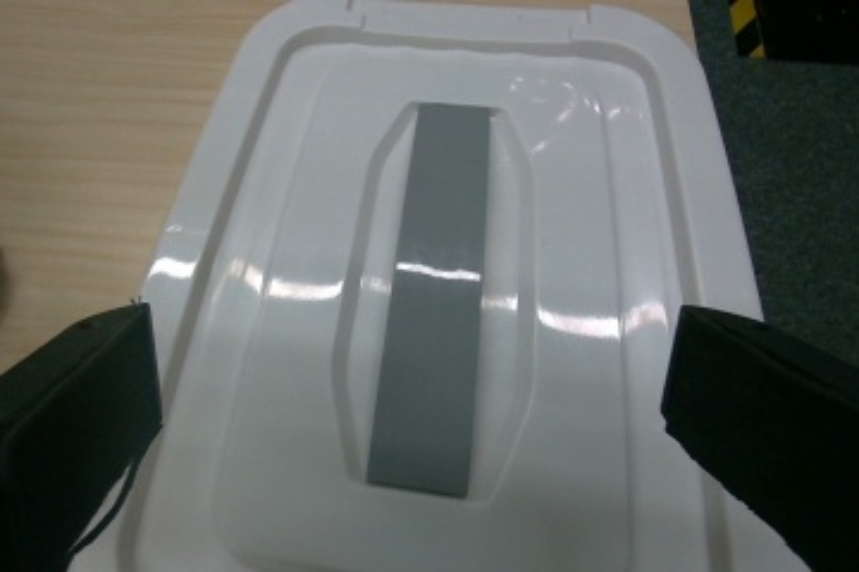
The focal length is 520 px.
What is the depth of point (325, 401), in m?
0.145
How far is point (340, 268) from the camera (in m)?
0.164
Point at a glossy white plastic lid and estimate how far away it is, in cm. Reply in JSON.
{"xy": [616, 239], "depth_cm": 16.0}
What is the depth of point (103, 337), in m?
0.071
